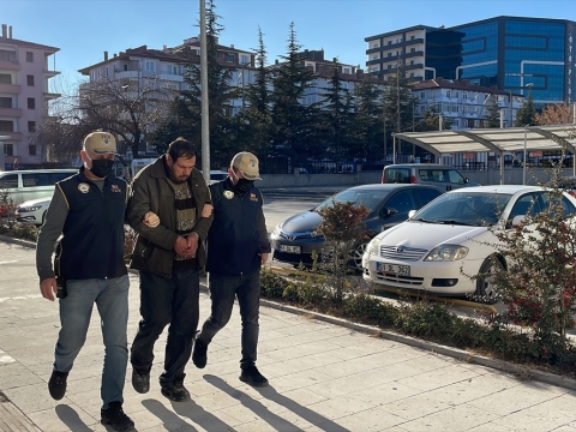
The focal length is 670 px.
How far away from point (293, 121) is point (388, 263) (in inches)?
1876

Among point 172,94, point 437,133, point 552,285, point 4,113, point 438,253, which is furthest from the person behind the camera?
point 4,113

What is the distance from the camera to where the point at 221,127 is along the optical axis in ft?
159

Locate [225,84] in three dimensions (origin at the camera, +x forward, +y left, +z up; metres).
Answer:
(48.00, 4.50, 9.38)

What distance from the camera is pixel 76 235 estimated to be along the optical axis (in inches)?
174

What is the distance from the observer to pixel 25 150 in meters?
71.0

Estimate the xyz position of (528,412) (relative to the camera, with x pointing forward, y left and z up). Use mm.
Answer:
(4818, -1734, -1414)

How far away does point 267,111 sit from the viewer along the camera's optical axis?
54369 mm

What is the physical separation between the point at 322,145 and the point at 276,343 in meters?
51.8

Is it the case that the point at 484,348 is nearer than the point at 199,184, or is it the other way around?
the point at 199,184

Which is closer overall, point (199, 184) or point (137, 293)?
point (199, 184)

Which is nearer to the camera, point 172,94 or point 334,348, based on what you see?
point 334,348

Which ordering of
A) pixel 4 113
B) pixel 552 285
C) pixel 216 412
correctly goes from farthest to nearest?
pixel 4 113 → pixel 552 285 → pixel 216 412

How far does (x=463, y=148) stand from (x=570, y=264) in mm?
20975

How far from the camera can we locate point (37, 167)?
185 ft

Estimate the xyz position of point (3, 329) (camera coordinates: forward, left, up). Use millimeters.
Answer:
(7395, 3121, -1242)

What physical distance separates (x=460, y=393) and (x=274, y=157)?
52.3 meters

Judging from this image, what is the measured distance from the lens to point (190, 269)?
4873 millimetres

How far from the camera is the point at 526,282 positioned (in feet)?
19.1

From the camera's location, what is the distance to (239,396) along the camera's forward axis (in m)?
5.16

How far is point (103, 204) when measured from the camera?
4.46 metres

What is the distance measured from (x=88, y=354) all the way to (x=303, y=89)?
49.8m

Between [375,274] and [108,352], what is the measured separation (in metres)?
4.78
